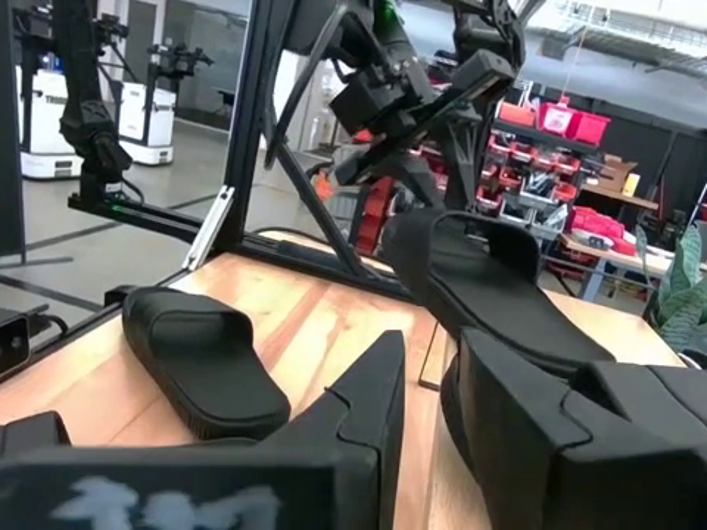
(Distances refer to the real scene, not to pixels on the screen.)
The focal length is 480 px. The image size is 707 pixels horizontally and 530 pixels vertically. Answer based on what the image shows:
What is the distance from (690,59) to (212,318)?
5.15 metres

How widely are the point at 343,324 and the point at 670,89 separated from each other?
4906mm

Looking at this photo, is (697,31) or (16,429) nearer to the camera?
(16,429)

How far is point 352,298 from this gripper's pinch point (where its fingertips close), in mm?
629

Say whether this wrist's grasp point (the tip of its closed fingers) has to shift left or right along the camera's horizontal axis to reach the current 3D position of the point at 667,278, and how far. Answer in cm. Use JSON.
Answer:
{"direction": "right", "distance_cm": 38.9}

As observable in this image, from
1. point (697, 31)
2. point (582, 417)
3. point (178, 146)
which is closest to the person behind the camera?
point (582, 417)

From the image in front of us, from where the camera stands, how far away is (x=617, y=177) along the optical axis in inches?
133.74

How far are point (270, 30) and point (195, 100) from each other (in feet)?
14.88

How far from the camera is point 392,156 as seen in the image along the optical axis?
0.43 m

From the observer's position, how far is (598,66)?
4.31 metres

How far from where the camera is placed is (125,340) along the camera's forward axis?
495 millimetres

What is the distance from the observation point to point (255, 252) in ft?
2.64

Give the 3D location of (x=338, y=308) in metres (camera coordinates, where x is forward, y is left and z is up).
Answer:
(0.690, 0.021, -0.063)

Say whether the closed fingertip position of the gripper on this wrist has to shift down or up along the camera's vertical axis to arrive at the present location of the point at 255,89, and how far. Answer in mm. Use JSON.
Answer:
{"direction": "up", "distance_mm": 282}

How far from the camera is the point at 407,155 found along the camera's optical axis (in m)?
0.43

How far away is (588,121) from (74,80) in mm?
1998

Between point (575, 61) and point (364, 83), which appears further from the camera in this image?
point (575, 61)

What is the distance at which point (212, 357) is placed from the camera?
0.46 meters

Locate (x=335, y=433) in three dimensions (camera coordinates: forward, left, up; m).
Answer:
(0.060, 0.002, -0.021)

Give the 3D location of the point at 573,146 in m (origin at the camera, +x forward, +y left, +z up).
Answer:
(2.111, -1.012, 0.544)

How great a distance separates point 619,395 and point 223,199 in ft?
2.25

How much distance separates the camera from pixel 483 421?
0.09m

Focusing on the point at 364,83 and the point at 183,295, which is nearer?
the point at 364,83

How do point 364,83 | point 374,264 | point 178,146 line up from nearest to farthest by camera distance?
point 364,83
point 374,264
point 178,146

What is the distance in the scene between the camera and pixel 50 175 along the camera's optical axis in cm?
365.8

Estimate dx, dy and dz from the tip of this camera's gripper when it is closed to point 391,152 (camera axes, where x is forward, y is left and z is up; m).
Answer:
(0.325, -0.017, 0.122)

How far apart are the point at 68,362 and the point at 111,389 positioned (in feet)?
0.19
